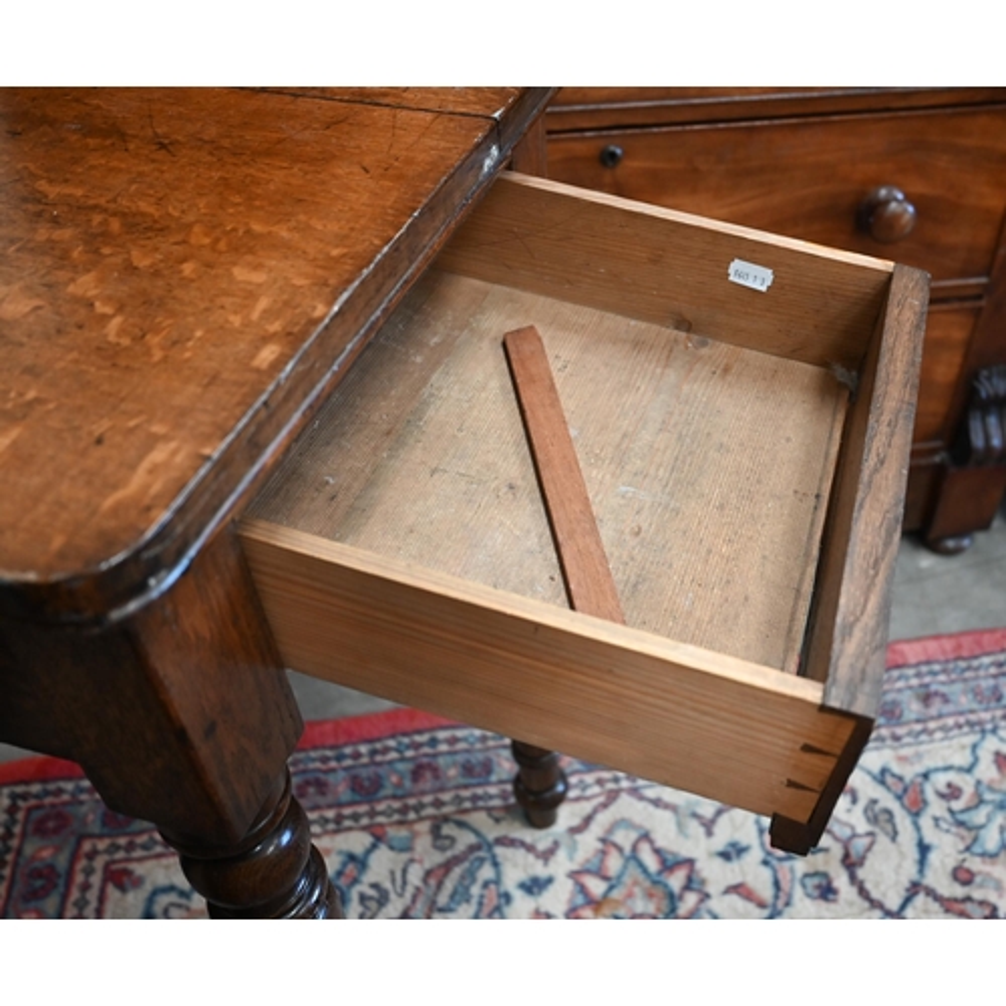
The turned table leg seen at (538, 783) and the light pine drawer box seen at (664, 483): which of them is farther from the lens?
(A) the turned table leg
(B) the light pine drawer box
(A)
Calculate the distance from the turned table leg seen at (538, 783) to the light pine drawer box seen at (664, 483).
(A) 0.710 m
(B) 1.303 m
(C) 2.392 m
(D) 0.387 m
(D)
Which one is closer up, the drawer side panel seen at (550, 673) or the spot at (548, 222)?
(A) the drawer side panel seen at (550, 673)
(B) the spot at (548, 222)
(A)
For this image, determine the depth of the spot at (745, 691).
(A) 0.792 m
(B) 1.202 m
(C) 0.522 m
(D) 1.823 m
(A)
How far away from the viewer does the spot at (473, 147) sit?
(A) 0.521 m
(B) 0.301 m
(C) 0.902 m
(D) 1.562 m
(C)
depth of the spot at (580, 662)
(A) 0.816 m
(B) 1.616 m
(A)
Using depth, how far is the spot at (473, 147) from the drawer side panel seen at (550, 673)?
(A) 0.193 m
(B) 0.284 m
(B)
